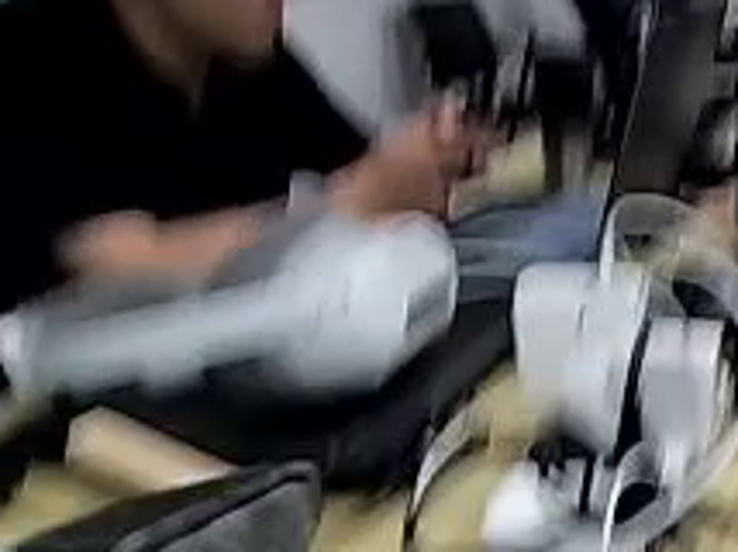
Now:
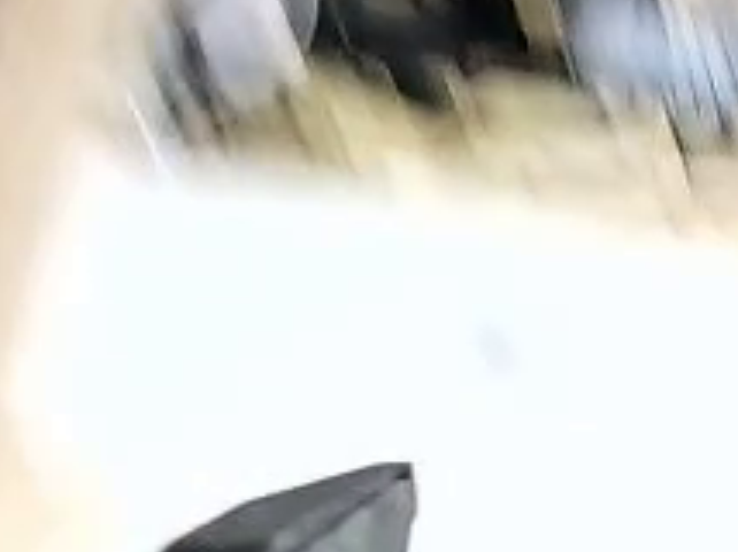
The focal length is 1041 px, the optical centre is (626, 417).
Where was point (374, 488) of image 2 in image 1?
on the gripper
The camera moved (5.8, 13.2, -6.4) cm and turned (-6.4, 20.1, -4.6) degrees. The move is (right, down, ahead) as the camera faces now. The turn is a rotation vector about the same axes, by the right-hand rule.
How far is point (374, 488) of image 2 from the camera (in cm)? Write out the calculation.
In image 1: it moves with the camera, so can't triangulate
Depth ≈ 8.9 cm
